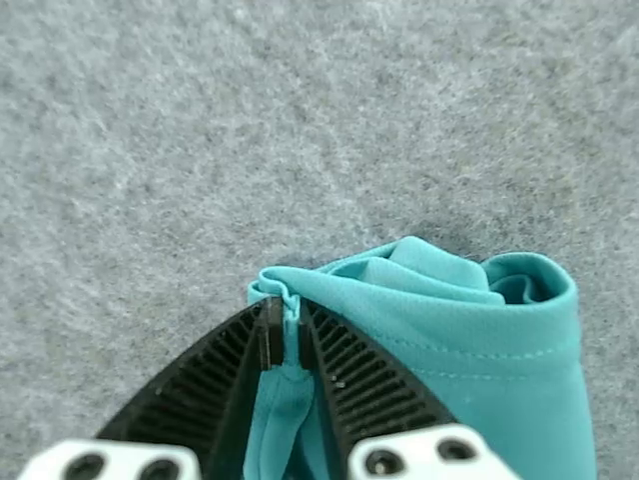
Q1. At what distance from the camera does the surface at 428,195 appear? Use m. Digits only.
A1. 0.13

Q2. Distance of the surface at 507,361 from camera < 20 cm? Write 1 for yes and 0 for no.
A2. 1

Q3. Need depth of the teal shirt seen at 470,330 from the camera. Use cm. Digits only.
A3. 11

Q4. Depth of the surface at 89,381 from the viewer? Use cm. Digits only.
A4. 13

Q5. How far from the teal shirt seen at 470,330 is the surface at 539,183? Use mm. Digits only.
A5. 46

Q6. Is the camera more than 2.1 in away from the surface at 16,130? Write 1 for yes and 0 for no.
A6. 1

